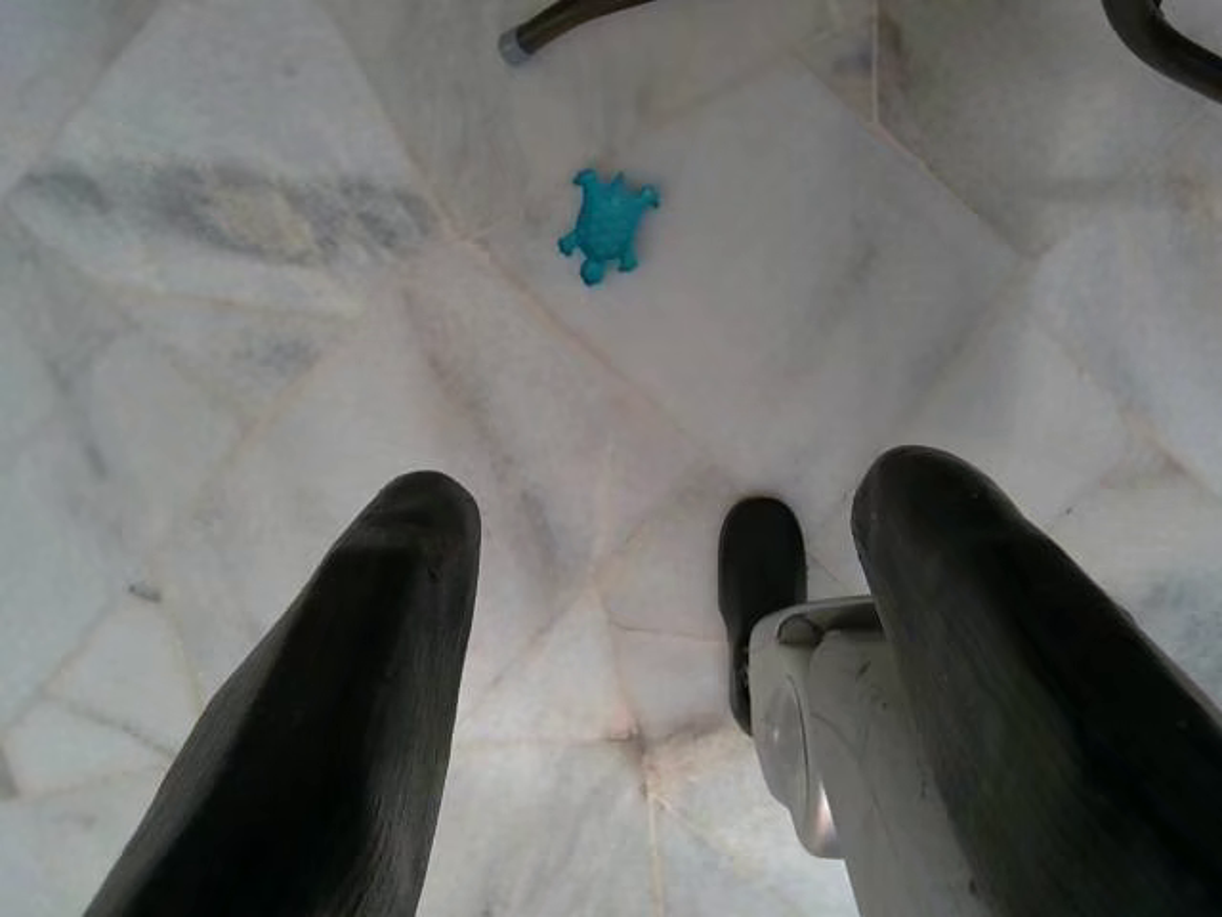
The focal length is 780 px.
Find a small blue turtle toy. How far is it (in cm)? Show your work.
Position in the image: (606, 224)
Endpoints: (593, 285), (621, 172)
Size in the image = √((621 − 593)² + (285 − 172)²) = 116 px
Physical size ≈ 9.3 cm
Distance from the camera = focal length × physical size / size in the image = 780 × 9.3 / 116 = 62.5 cm
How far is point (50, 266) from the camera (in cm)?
69.4
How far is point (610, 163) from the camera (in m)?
0.640
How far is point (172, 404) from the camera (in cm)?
68.5
